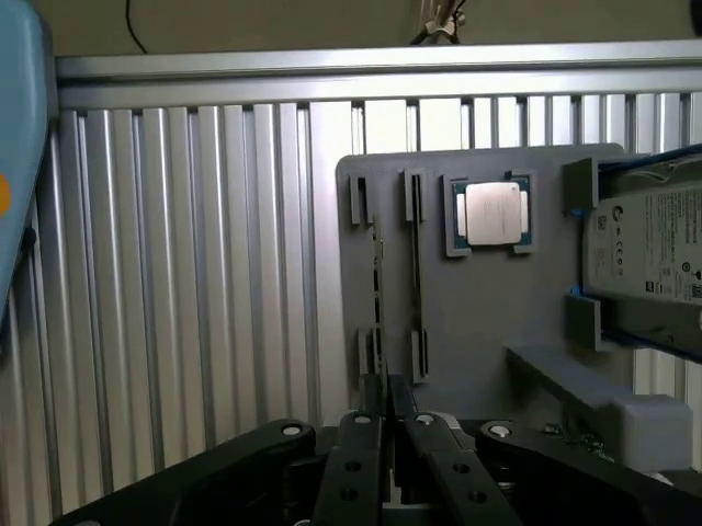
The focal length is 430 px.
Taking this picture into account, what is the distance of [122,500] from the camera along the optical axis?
0.074m

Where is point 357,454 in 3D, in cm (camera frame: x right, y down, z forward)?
(0.1, 3.9, 9.0)

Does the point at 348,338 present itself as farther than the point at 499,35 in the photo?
No

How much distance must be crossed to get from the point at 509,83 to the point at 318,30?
35.78 inches

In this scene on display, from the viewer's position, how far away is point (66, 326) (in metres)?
0.318

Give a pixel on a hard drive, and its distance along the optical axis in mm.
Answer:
[647,253], 241 mm

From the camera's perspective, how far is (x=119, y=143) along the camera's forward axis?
309 mm

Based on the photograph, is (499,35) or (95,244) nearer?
(95,244)

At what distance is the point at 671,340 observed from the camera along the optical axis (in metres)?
0.227

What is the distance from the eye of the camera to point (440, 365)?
31.5 cm

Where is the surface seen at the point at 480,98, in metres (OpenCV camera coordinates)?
(0.095, -0.124, 0.312)

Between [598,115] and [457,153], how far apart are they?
0.110 m

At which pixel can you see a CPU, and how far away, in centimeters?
(491,212), 29.5 centimeters

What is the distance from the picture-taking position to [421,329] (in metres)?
0.299

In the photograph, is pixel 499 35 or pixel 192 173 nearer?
pixel 192 173

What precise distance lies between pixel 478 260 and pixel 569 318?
0.077 meters

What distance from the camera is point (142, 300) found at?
0.317 meters

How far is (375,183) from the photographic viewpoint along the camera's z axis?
1.014 feet

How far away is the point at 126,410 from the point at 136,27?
1.087m
